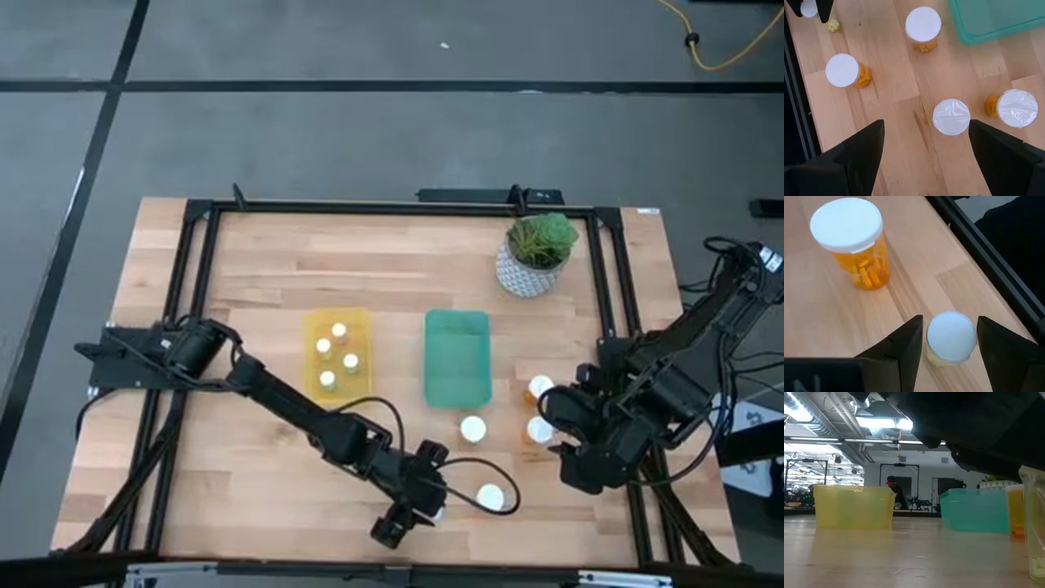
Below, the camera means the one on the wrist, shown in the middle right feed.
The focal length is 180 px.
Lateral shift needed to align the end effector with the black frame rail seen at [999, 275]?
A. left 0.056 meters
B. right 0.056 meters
B.

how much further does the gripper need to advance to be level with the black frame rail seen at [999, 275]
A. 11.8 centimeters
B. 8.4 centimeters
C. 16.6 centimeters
B.

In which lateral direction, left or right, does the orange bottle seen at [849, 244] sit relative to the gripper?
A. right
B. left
B.

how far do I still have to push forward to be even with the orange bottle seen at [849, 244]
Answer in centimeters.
2.2 centimeters

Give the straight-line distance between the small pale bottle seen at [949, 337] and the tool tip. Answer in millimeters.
16 millimeters

